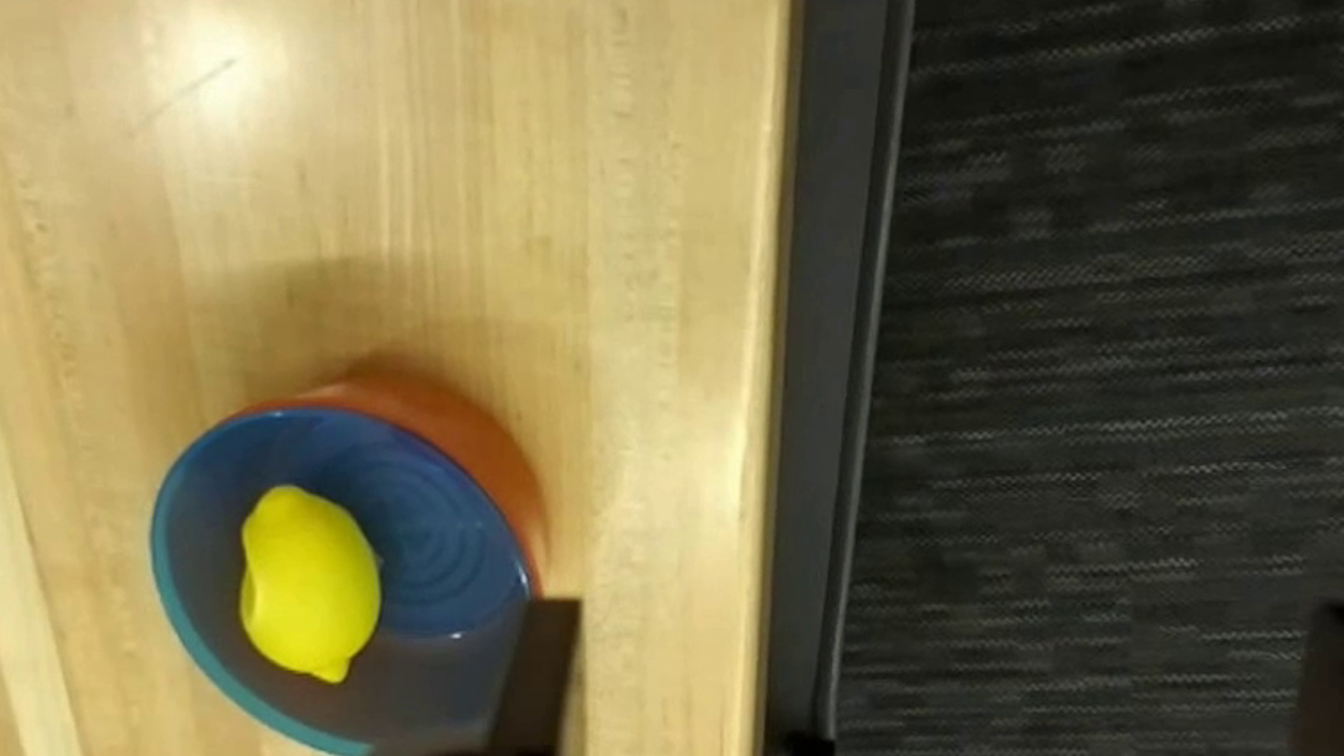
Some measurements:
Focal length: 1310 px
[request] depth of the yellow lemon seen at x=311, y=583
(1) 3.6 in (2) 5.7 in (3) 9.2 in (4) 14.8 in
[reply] (4) 14.8 in
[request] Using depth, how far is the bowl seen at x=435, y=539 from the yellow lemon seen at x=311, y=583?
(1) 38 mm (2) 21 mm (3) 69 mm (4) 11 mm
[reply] (1) 38 mm
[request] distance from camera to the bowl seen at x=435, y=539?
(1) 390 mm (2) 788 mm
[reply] (1) 390 mm
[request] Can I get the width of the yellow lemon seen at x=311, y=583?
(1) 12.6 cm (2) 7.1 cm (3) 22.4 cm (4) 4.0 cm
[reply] (4) 4.0 cm
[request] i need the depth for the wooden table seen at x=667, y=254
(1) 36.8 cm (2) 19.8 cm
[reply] (1) 36.8 cm
